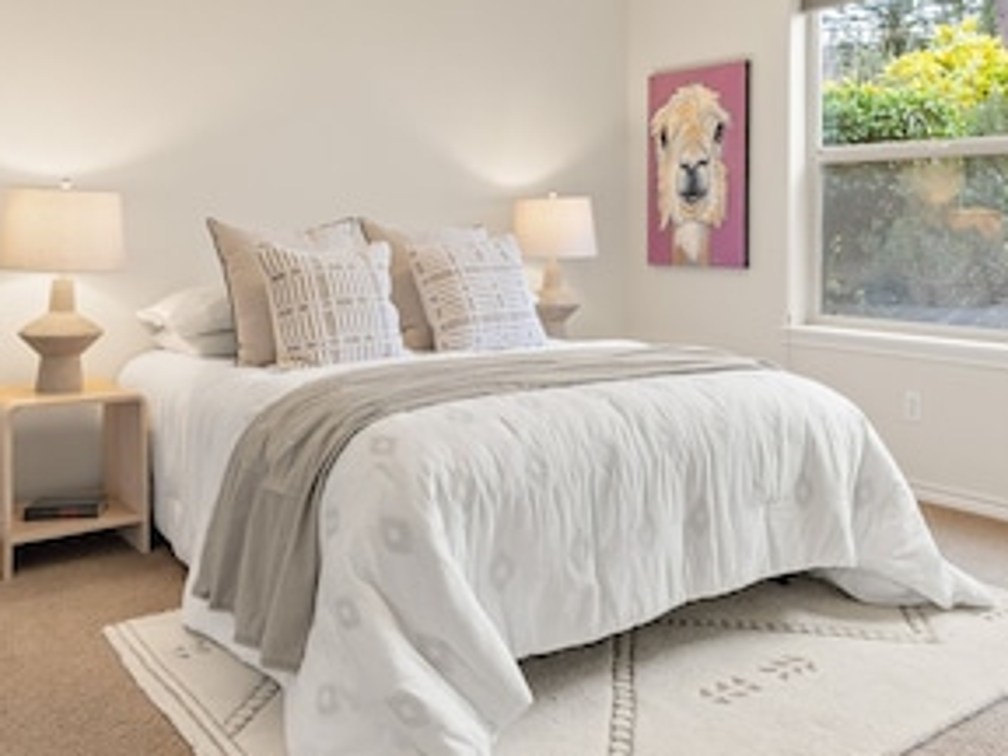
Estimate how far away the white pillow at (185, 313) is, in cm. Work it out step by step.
Edges: (138, 319), (229, 302)
Real span ≈ 30.8 cm
Span in pixels = sqrt((229 - 138)^2 + (319 - 302)^2) = 93 px
Focal length ≈ 1050 px
Distance from the camera = focal length * real span / span in pixels = 1050 * 30.8 / 93 = 347.7 cm
